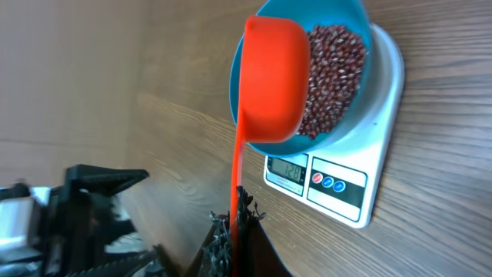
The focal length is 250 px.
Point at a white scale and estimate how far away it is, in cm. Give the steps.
Position in the image: (327, 177)
Opposite edges: (309, 206), (392, 39)
Size in pixels = sqrt((392 - 309)^2 + (206 - 39)^2) = 186 px
Physical size ≈ 20.1 cm
Depth = focal length * physical size / size in pixels = 250 * 20.1 / 186 = 27.0 cm
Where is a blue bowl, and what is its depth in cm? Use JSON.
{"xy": [327, 12], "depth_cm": 25.6}
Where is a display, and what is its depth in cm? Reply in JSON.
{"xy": [284, 168], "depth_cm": 33.6}
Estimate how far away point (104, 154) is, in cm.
92.8
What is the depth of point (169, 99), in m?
0.685
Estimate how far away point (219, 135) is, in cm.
48.9
